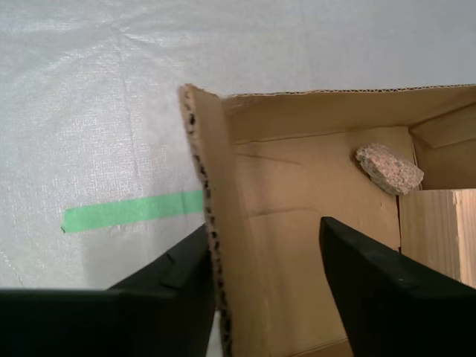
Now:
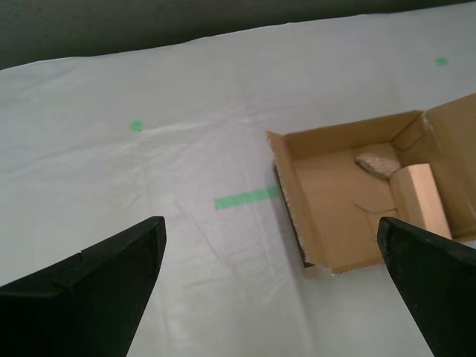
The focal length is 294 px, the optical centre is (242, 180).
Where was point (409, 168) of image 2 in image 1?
[454, 194]
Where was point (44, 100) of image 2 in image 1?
out of view
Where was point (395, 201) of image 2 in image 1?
[401, 236]
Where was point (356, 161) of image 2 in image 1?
[355, 158]
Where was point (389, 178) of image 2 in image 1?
[401, 196]
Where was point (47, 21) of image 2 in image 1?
out of view
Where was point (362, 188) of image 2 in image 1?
[354, 207]
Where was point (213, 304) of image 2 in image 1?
out of view
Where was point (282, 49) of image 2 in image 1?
out of view
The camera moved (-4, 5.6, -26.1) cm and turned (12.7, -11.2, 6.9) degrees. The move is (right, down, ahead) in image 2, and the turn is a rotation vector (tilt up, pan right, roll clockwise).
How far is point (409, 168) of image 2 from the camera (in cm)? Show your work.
In image 1: (454, 194)
Lens distortion: small
Without the rotation = (454, 194) rotated by (-12.7, 11.2, -6.9) degrees = (570, 235)
Parallax in x = 570 − 409 = 161 px
Pixels from centre = 570 − 242 = 328 px
Depth = (focal length × move right − pixels from centre × move ahead) / parallax = (294 × (-4) − 328 × (-26.1)) / 161 = (-1176 − (-8560.8)) / 161 = 7384.8 / 161 = 45.9 cm
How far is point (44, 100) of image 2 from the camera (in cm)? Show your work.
In image 1: out of view, so can't triangulate
Depth ≈ 55.0 cm
